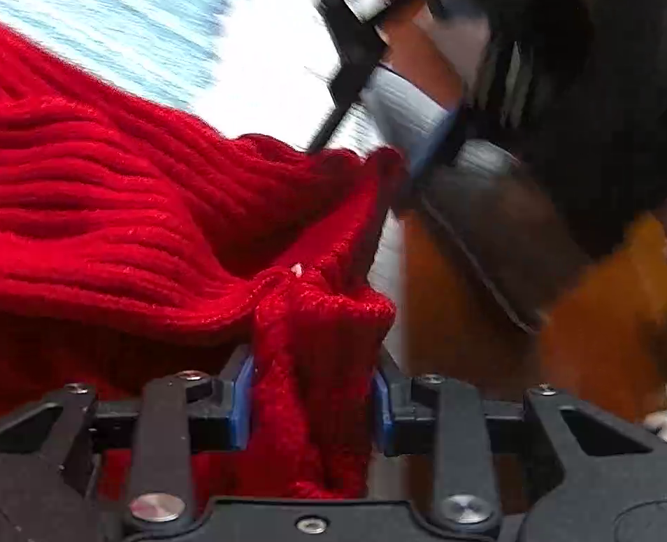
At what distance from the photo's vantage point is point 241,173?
230 mm

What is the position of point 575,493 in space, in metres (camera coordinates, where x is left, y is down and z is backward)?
(-0.035, 0.033, -0.065)

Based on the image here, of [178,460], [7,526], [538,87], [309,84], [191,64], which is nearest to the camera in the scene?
[7,526]

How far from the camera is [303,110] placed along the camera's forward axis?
16.97 inches

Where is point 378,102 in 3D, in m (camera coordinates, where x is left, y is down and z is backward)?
(-0.045, -0.165, -0.496)

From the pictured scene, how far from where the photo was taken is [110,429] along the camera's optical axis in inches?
3.64

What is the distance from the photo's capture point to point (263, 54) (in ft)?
1.429

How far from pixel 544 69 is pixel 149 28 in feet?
0.946

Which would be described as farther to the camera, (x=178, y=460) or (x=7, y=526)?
(x=178, y=460)

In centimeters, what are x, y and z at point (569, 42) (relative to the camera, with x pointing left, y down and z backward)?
(-12.8, -11.9, -24.0)

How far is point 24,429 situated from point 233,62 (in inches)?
14.93

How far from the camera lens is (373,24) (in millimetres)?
226

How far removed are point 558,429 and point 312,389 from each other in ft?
0.226

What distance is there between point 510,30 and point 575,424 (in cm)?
22.6

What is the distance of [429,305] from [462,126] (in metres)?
0.185

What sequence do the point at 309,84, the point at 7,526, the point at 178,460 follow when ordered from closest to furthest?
the point at 7,526 → the point at 178,460 → the point at 309,84

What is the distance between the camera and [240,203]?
0.750ft

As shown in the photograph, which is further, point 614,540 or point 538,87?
point 538,87

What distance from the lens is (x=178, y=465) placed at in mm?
74

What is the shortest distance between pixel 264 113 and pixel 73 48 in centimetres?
15.7

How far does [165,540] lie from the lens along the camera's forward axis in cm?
5.8

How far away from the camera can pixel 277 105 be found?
16.13 inches
